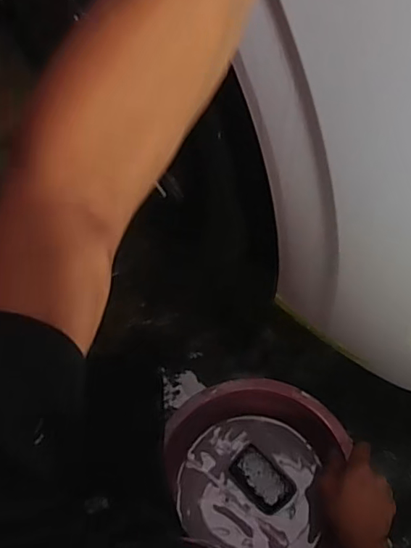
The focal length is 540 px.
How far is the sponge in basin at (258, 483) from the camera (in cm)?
78.8
